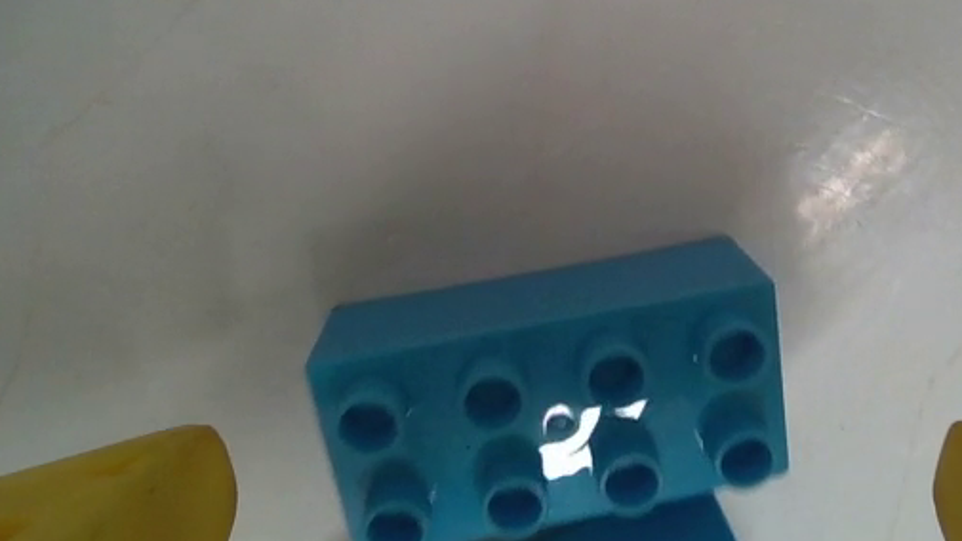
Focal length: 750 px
Prompt: gripper aperture needed for the blue brick seen at (513, 406), in inches? Leave out the unit.
Response: 1.4

Prompt: Whats the length of the blue brick seen at (513, 406)
(in inches) Leave out the unit.
Response: 2.4

Prompt: What's the distance to the blue brick seen at (513, 406) from the camera position, in inches? Leave out the unit.
Response: 3.9

